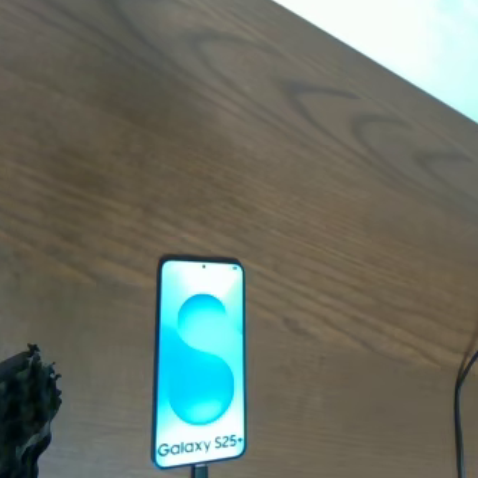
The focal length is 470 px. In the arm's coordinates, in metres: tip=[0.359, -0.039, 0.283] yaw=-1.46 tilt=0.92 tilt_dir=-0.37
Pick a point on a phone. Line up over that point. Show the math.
Phone: at (198, 394)
Spot straight below the gripper: (67, 378)
Error right in the picture ≈ 0.096 m
Error up in the picture ≈ -0.011 m
Picture right, in the arm's axes = (cos(yaw), sin(yaw)) = (cos(-1.46), sin(-1.46)) = (0.111, -0.994)
Picture up, in the arm's axes = (-sin(yaw), cos(yaw)) = (0.994, 0.111)
Move = error right * picture right + error up * picture up = 0.096 * (0.111, -0.994) + (-0.011) * (0.994, 0.111) = (0.000, -0.097) m
Target = tip + move = (0.359, -0.039) + (0.000, -0.097) = (0.359, -0.136) m
Length of the move = sqrt(0.000^2 + (-0.097)^2) = 0.097 m
Already lined up (within 0.02 m)? 0.097 >= 0.02, so no
